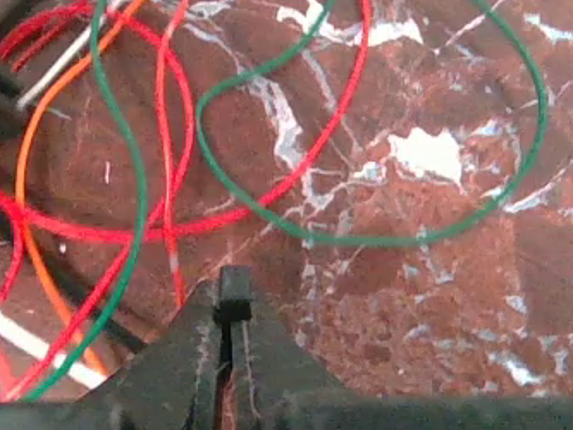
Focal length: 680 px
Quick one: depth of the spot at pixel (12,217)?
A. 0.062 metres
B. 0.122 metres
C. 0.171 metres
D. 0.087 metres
C
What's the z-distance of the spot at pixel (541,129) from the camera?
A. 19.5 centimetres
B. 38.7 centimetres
A
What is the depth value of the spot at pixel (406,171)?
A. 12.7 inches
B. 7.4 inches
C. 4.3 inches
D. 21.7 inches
B
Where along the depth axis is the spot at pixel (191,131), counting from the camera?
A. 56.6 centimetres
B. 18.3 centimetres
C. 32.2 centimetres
B
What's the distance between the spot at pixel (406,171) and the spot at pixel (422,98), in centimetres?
2.2 centimetres.
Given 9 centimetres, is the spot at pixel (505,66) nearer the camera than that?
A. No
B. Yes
A
